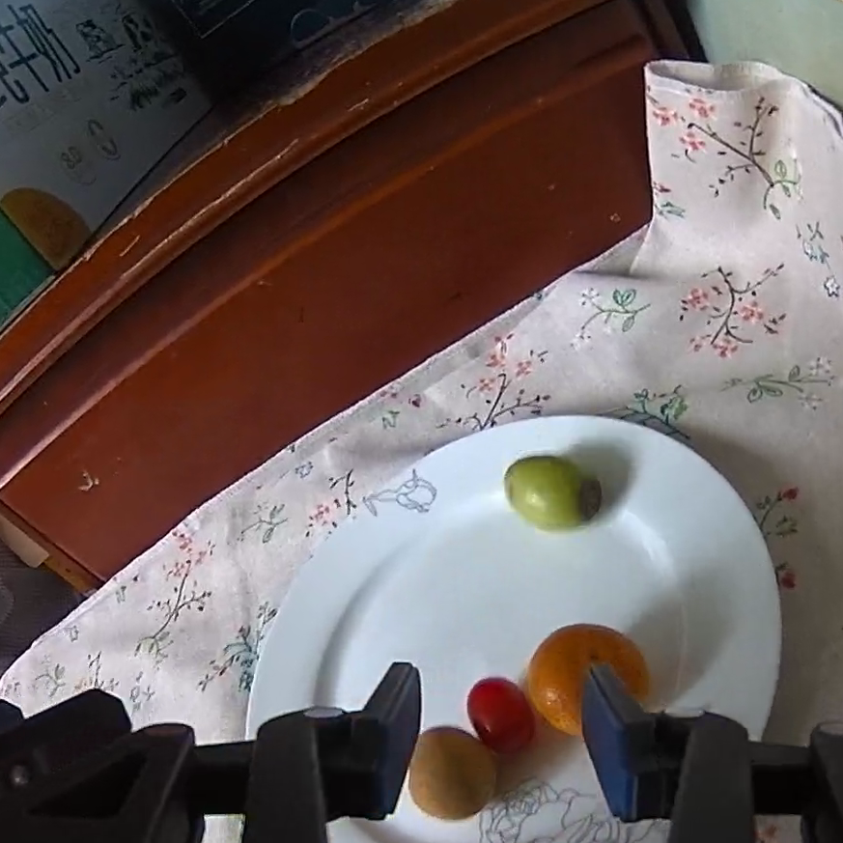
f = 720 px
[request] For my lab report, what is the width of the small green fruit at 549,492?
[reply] 0.035 m.
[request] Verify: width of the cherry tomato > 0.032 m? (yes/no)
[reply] No.
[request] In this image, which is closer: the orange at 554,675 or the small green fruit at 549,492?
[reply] The orange.
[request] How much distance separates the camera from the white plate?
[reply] 0.282 m.
